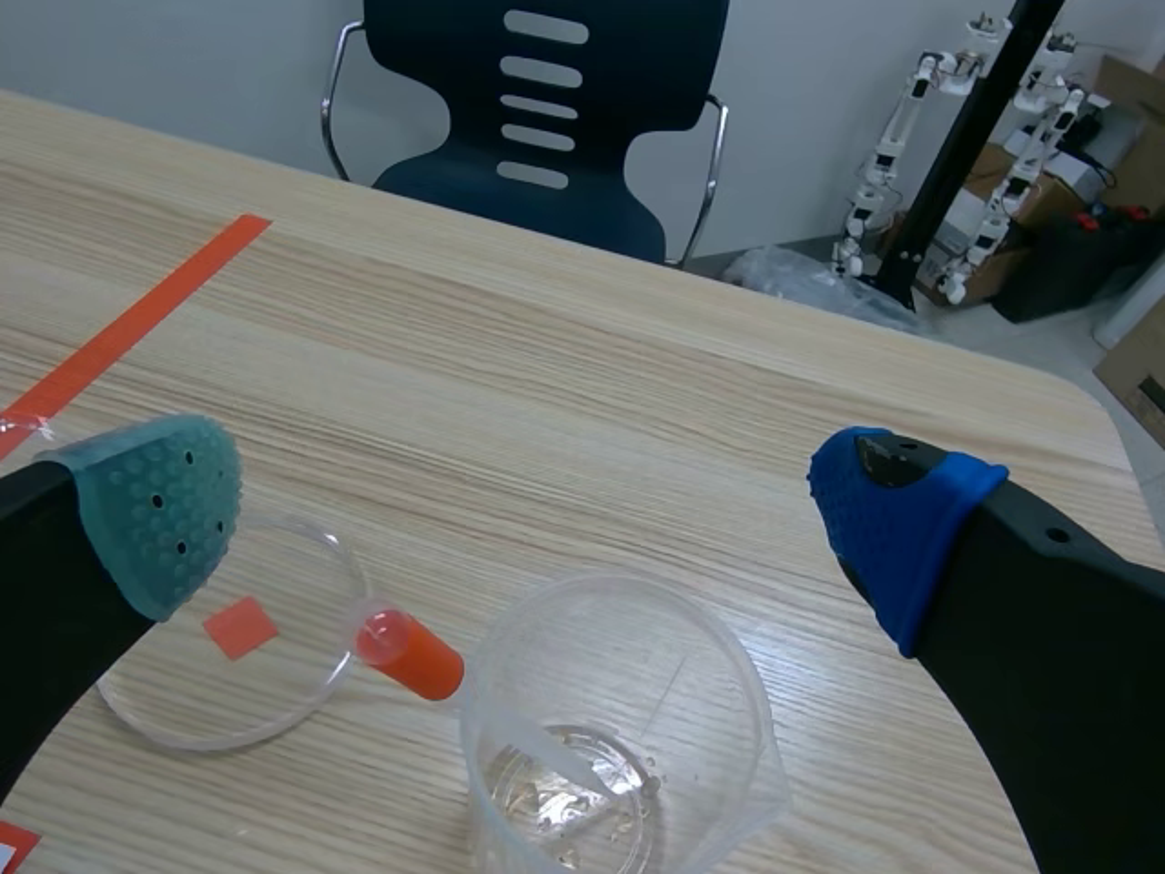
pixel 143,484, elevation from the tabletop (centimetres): 18.1
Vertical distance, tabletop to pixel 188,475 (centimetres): 17.7
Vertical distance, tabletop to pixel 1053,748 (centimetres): 19.1
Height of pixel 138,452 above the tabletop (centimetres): 18.4
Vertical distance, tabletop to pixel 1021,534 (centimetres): 20.3
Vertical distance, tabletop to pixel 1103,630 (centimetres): 20.5
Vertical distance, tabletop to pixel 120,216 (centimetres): 0.0
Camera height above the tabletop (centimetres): 25.9
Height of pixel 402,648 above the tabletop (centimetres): 13.3
